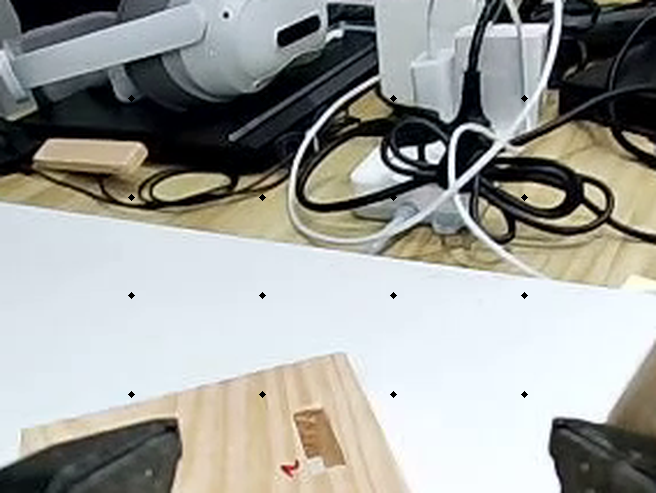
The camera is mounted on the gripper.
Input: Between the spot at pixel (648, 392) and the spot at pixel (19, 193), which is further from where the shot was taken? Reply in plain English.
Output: The spot at pixel (19, 193) is farther.
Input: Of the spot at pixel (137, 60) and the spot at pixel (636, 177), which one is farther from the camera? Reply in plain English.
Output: The spot at pixel (137, 60) is further away.
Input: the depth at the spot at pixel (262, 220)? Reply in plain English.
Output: The depth is 496 millimeters.
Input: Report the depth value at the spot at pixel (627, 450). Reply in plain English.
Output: Depth: 77 millimeters.
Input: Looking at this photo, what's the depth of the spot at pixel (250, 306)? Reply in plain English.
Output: It's about 387 millimeters away.
